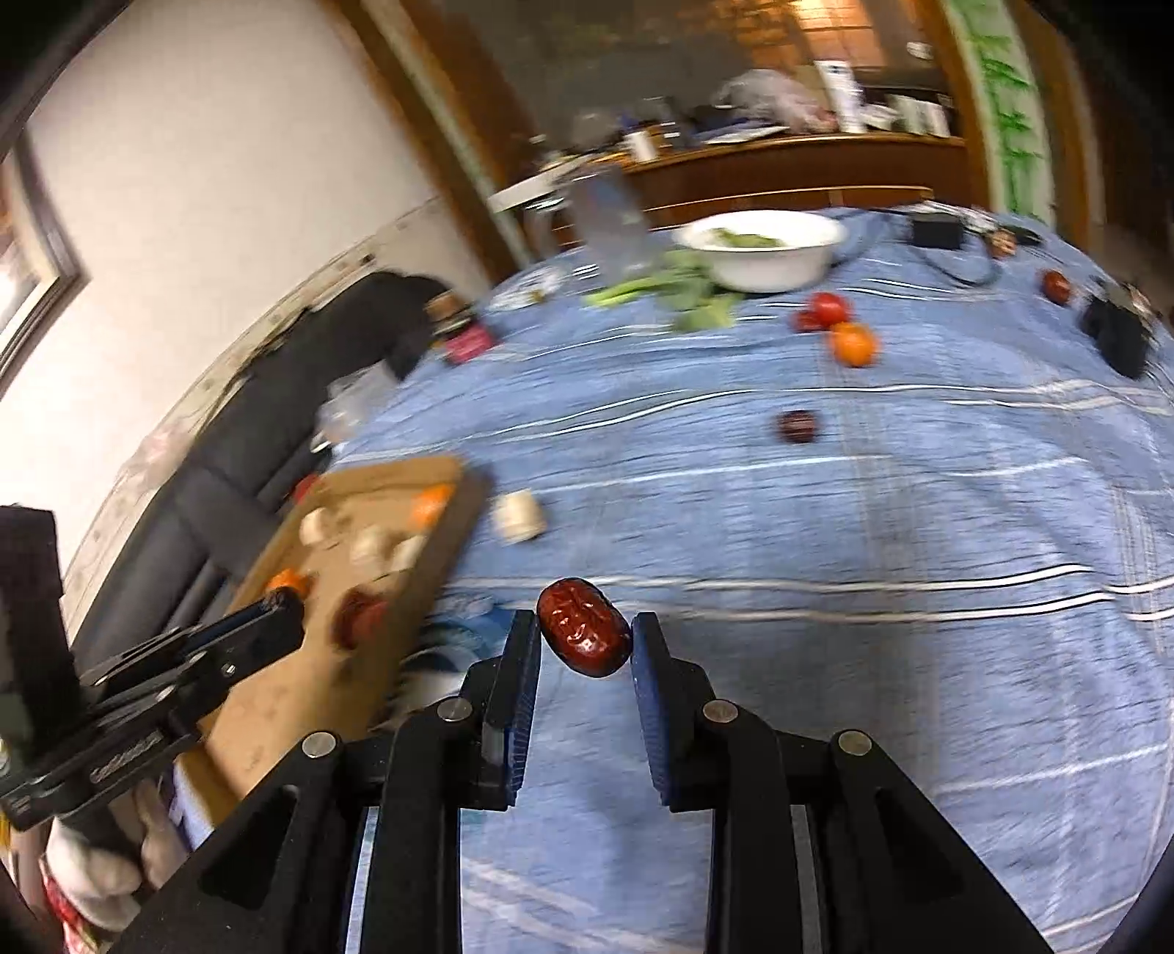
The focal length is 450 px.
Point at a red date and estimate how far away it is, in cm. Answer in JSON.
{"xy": [585, 637], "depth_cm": 10.9}
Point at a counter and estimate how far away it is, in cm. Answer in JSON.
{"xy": [880, 514], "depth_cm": 17.9}
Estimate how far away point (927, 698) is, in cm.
12.1
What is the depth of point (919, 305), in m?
0.26
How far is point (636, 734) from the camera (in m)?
0.17
